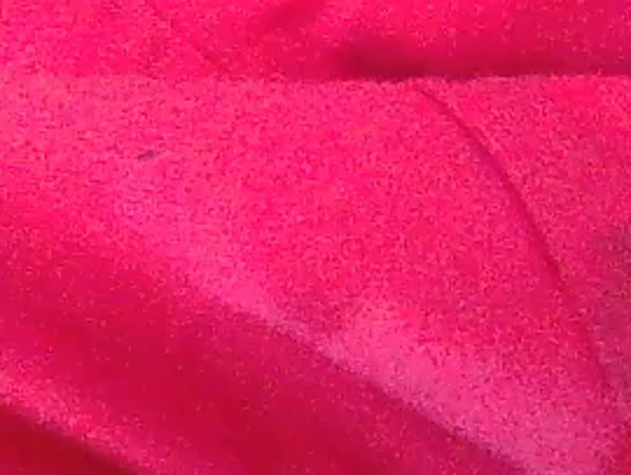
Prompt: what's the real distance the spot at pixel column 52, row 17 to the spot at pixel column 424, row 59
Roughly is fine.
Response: Roughly 8 cm in a straight line.

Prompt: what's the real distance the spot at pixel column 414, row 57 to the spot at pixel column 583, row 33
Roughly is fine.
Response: Roughly 3 cm in a straight line.

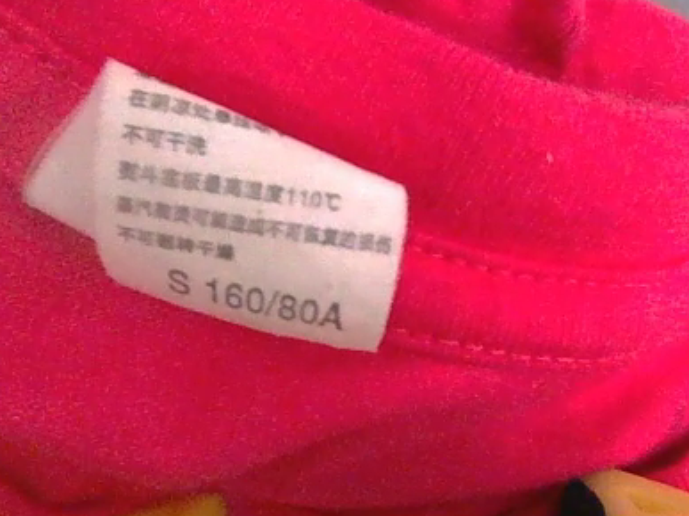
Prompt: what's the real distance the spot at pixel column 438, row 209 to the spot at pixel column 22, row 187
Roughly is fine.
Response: Roughly 4 cm in a straight line.

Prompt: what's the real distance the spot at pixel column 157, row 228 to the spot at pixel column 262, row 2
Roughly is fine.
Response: Roughly 2 cm in a straight line.

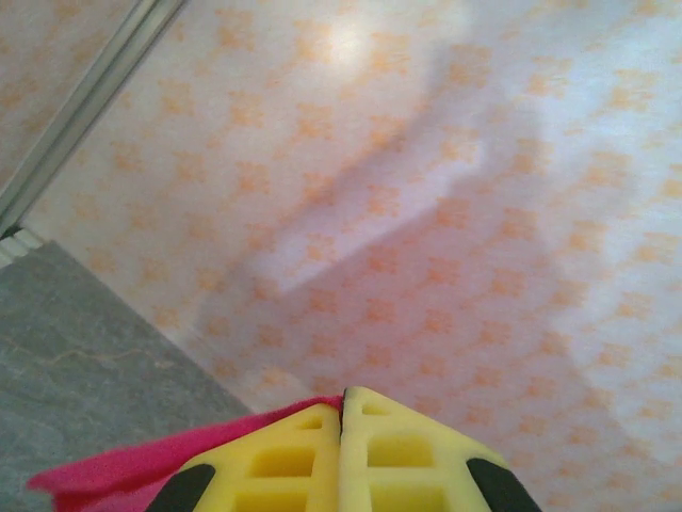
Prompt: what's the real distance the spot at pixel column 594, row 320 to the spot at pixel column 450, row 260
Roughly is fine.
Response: Roughly 24 cm in a straight line.

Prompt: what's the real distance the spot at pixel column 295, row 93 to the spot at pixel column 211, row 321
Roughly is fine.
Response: Roughly 41 cm in a straight line.

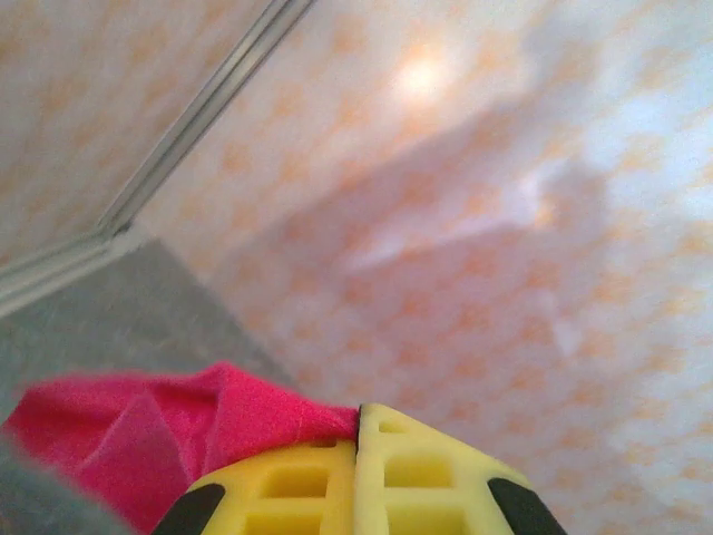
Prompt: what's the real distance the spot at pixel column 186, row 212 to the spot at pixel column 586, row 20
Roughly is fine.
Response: Roughly 63 cm in a straight line.

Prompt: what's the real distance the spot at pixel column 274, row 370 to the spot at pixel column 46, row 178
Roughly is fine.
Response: Roughly 46 cm in a straight line.

